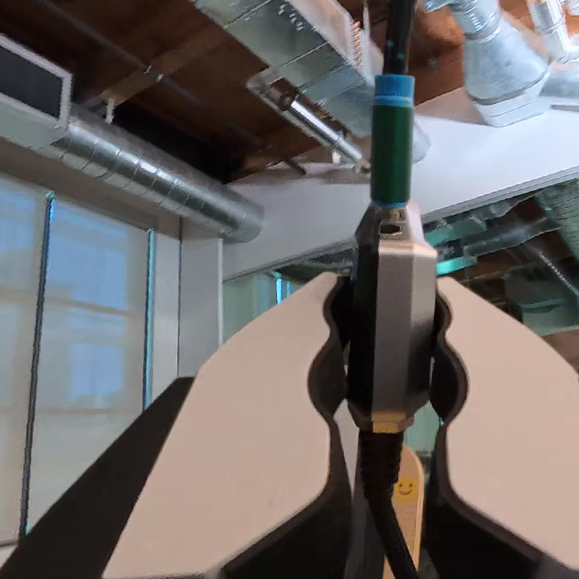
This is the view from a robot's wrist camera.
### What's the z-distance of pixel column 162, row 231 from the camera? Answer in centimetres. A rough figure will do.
around 427 cm

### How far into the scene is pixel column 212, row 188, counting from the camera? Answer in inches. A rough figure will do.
around 146 in

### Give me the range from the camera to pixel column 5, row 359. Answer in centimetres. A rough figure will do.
around 334 cm

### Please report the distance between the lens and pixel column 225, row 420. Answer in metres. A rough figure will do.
around 0.09 m

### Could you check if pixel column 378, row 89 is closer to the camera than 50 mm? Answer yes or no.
no

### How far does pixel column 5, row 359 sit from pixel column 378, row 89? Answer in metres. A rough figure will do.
around 3.59 m

